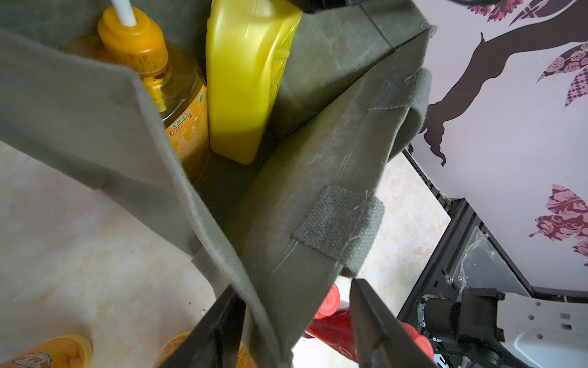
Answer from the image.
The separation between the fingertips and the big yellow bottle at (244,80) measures 0.18 m.
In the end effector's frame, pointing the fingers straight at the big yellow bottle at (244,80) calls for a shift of 0.05 m left and 0.08 m up.
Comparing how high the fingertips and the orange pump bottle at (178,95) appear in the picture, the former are lower.
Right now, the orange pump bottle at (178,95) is 0.17 m from the gripper tips.
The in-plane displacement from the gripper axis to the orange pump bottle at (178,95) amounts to 0.10 m left and 0.07 m up.
